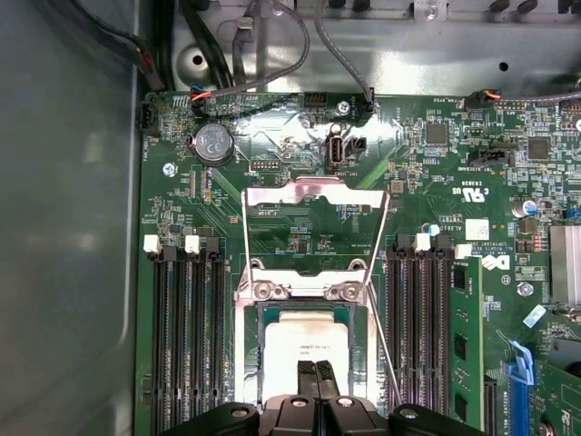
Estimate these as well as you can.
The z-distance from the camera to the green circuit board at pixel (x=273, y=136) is 0.198 meters.
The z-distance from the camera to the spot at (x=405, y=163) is 0.198 meters.
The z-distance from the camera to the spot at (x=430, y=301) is 0.191 meters.
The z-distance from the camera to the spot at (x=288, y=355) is 0.184 meters.
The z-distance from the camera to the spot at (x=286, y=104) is 0.199 meters.
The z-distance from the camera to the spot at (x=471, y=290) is 0.169 meters.
